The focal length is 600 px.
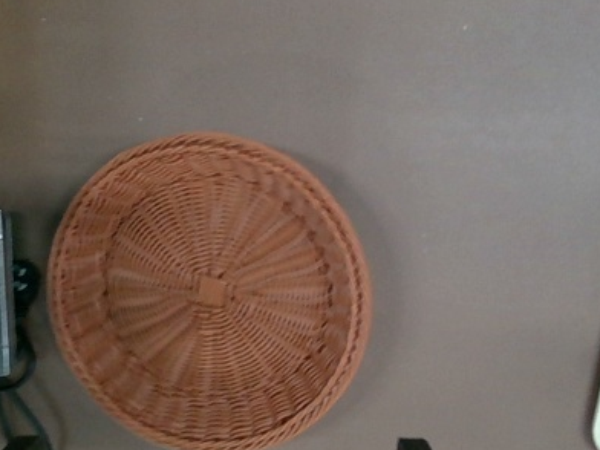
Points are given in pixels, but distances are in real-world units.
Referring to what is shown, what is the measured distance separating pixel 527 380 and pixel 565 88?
26.7 cm

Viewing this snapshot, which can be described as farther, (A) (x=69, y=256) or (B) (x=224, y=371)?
(B) (x=224, y=371)

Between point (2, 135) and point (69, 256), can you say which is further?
point (2, 135)

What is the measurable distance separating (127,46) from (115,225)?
166mm

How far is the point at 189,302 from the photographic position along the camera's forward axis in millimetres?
560

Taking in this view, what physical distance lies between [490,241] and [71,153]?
0.40 m

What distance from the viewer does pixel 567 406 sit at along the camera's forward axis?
56.4cm

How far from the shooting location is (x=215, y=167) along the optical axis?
1.738 ft

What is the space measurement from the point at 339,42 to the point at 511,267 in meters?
0.26

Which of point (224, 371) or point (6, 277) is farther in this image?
point (224, 371)

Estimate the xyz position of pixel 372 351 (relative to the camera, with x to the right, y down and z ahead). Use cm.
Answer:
(6.9, 12.2, 57.1)

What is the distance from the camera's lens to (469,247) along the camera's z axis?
55.1 cm

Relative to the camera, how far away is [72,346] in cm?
53.8

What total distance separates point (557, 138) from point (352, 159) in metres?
0.18

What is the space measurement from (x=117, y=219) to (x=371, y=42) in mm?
283

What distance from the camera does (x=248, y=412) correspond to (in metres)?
0.56

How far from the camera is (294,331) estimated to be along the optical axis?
557 millimetres

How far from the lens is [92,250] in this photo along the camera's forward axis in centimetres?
55.1

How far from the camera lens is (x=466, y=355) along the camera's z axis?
56.5cm

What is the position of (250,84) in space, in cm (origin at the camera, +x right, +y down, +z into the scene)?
(-4.6, -12.7, 54.5)

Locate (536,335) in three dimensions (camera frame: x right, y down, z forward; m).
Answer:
(0.219, 0.104, 0.558)
